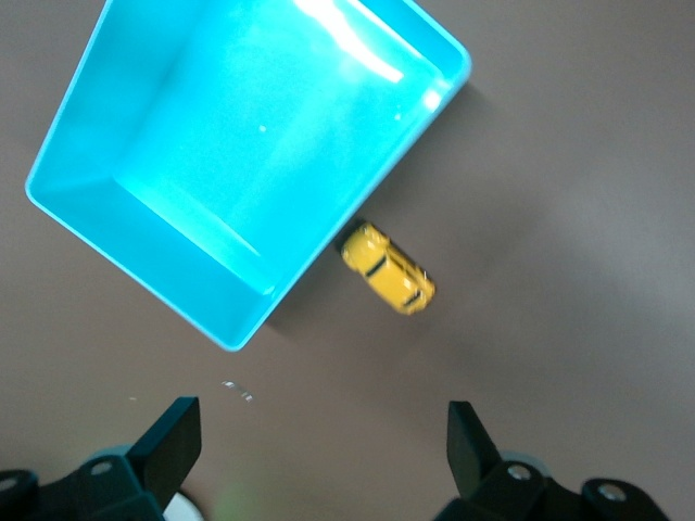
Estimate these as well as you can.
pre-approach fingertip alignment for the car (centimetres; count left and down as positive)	[-4.9, -3.5]
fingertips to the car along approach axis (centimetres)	26.0
